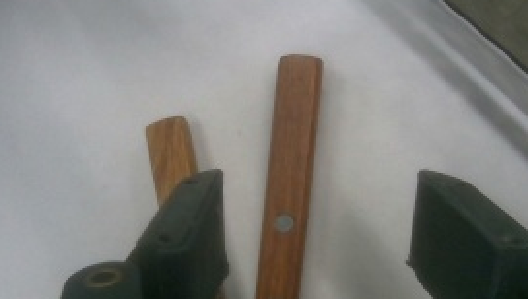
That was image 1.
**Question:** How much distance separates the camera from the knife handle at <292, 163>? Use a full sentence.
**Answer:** The knife handle at <292, 163> is at a depth of 5.6 inches.

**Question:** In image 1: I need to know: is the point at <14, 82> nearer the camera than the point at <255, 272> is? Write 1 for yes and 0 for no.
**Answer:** 0

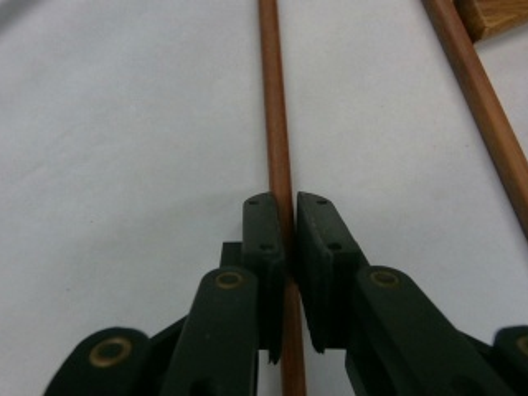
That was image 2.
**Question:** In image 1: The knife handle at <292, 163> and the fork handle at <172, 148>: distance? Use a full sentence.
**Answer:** A straight line from the knife handle at <292, 163> to the fork handle at <172, 148> would be 1.8 inches long.

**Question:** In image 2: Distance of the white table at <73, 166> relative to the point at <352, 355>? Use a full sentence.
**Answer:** The Euclidean distance from the point at <352, 355> to the white table at <73, 166> measures 3.7 inches.

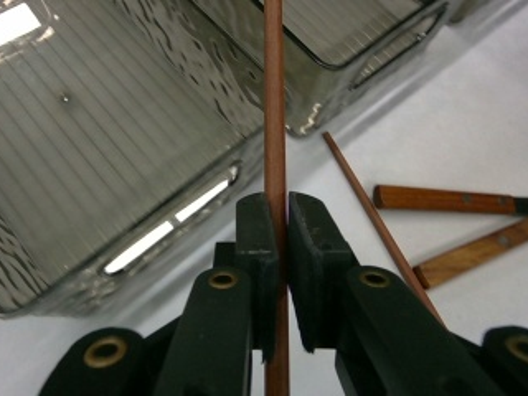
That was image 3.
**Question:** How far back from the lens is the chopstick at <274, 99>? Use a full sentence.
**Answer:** Seen from the camera, the chopstick at <274, 99> lies at a depth of 3.7 inches.

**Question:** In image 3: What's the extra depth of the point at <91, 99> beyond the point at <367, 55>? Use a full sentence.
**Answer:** Along the optical axis, the point at <91, 99> is offset behind the point at <367, 55> by 1.8 inches.

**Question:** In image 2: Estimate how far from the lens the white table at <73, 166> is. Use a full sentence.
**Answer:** Seen from the camera, the white table at <73, 166> lies at a depth of 4.3 inches.

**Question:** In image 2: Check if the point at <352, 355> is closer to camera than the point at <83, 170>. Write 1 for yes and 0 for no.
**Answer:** 1

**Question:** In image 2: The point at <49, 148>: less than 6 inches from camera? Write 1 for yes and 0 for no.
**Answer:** 1

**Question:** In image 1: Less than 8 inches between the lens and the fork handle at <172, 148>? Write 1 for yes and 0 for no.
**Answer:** 1

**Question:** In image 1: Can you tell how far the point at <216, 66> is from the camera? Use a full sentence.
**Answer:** By my estimate, the point at <216, 66> is 7.0 inches from the camera.

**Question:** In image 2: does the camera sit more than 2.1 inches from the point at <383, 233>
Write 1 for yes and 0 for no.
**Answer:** 1

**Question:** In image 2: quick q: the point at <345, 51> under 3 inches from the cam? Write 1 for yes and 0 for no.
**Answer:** 0

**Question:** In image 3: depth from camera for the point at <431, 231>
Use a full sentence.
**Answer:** In camera coordinates, the point at <431, 231> has a depth of 9.6 inches.

